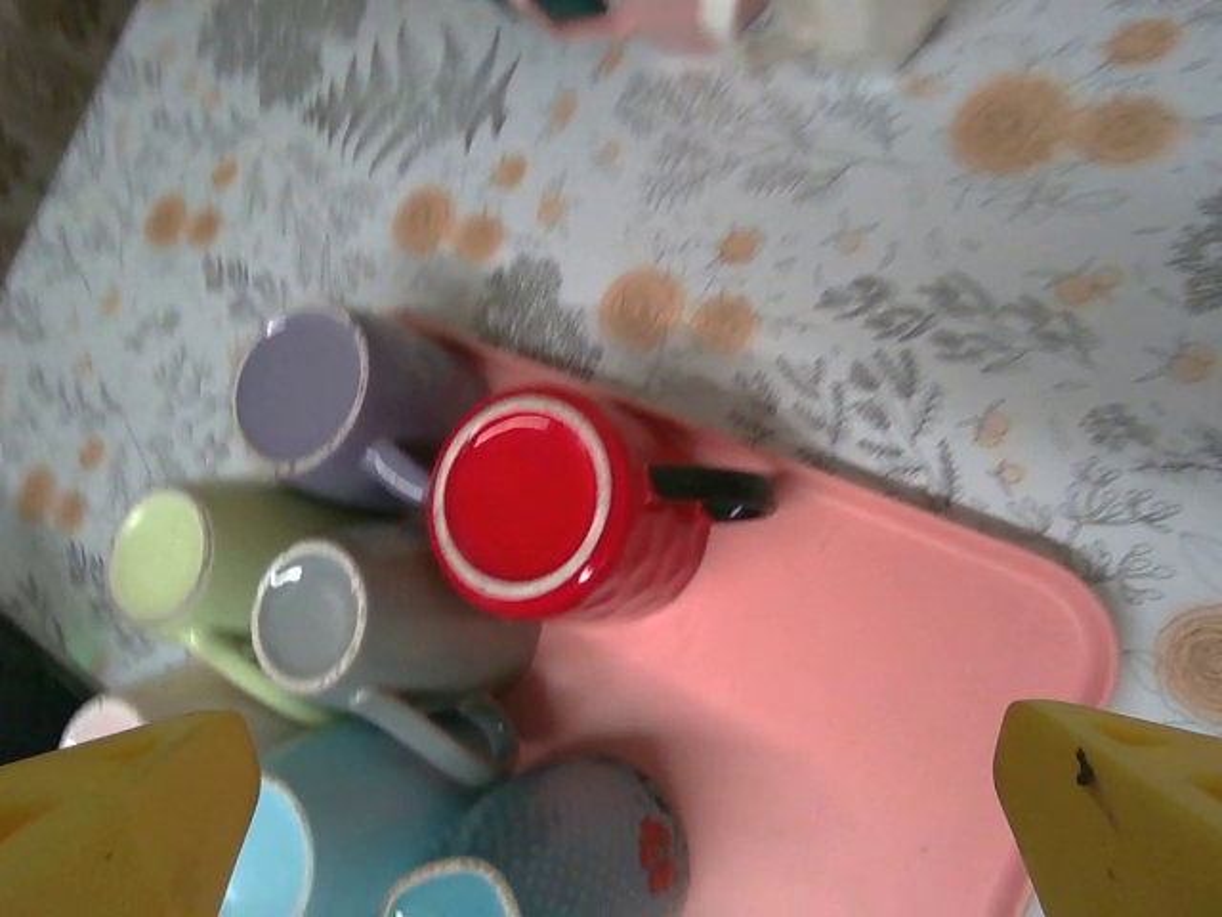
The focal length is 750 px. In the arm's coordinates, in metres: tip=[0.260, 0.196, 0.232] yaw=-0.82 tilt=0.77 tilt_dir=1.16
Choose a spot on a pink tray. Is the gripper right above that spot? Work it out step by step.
Pink tray: at (812, 702)
Going straight down, the gripper lands at: (824, 679)
Gap right in the picture ≈ -0.005 m
Gap up in the picture ≈ -0.009 m
Picture right, in the arm's axes = (cos(yaw), sin(yaw)) = (cos(-0.82), sin(-0.82)) = (0.682, -0.731)
Picture up, in the arm's axes = (-sin(yaw), cos(yaw)) = (0.731, 0.682)
Move = gap right × picture right + gap up × picture up = -0.005 × (0.682, -0.731) + (-0.009) × (0.731, 0.682) = (-0.010, -0.002) m
Goal = tip + move = (0.260, 0.196) + (-0.010, -0.002) = (0.250, 0.194) m
Distance to move = √((-0.010)² + (-0.002)²) = 0.010 m
Lined up (within 0.02 m)? 0.010 < 0.02, so yes
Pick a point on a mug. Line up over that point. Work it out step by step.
Mug: at (566, 511)
Going straight down, the gripper lands at: (824, 679)
Gap right in the picture ≈ -0.070 m
Gap up in the picture ≈ 0.057 m
Picture right, in the arm's axes = (cos(yaw), sin(yaw)) = (cos(-0.82), sin(-0.82)) = (0.682, -0.731)
Picture up, in the arm's axes = (-sin(yaw), cos(yaw)) = (0.731, 0.682)
Move = gap right × picture right + gap up × picture up = -0.070 × (0.682, -0.731) + 0.057 × (0.731, 0.682) = (-0.006, 0.090) m
Goal = tip + move = (0.260, 0.196) + (-0.006, 0.090) = (0.254, 0.286) m
Distance to move = √((-0.006)² + 0.090²) = 0.090 m
Already lined up (within 0.02 m)? 0.090 ≥ 0.02, so no
